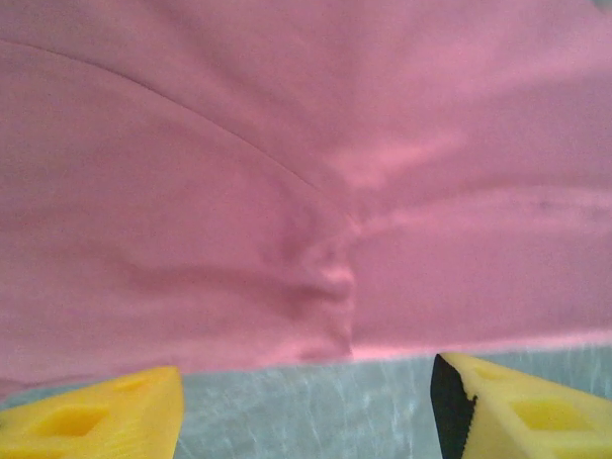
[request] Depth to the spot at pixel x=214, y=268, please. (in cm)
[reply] 18.9 centimeters
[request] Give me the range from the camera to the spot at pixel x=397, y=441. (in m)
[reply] 0.243 meters
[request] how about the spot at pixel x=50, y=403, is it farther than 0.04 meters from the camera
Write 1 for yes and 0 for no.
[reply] 1
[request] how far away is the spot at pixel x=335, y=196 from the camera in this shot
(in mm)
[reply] 200 millimeters
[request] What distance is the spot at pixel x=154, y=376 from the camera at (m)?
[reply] 0.083 meters
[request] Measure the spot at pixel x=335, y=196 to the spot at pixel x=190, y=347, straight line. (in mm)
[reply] 103 millimeters
